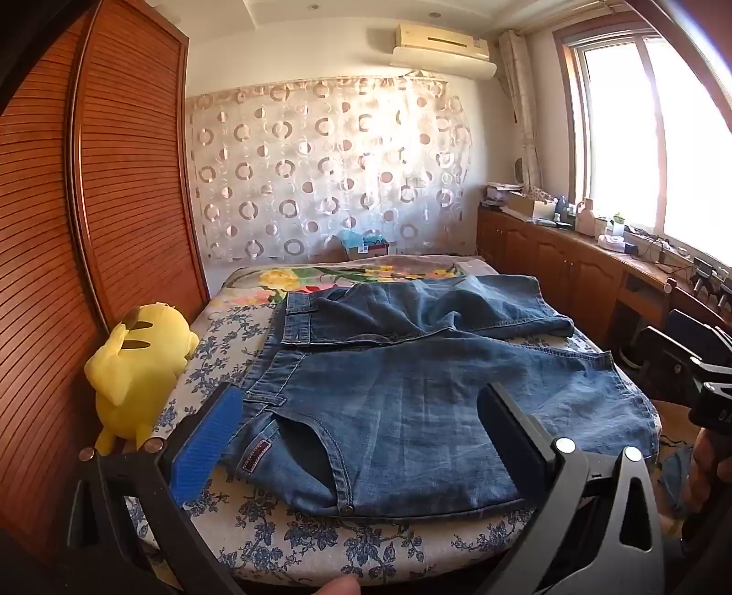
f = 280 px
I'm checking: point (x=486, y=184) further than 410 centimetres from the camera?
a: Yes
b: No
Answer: b
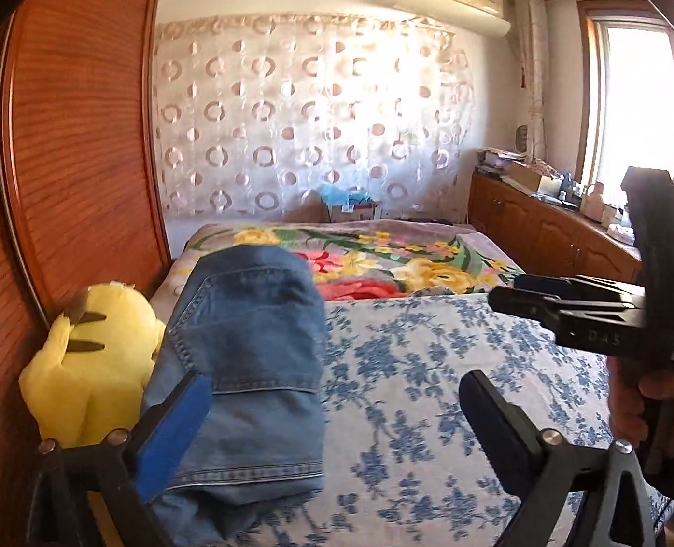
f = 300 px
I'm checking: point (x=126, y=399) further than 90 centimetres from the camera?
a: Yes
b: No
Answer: b
